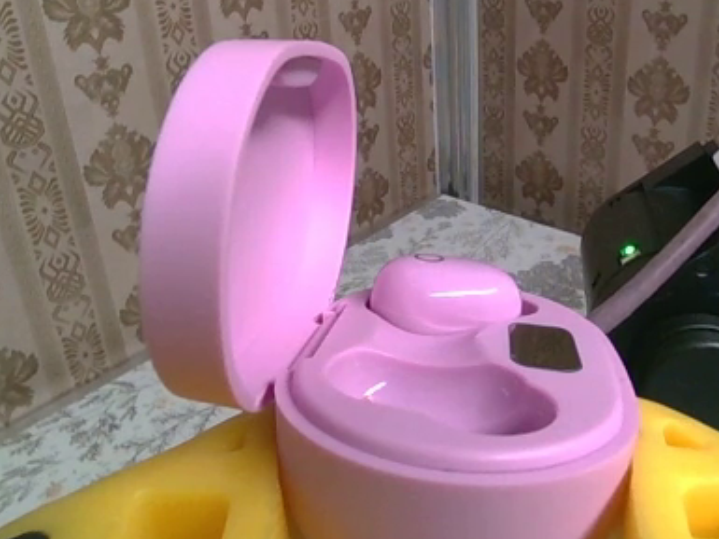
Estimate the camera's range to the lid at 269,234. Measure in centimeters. approx. 9.8 centimeters
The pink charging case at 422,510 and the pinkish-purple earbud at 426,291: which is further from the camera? the pinkish-purple earbud
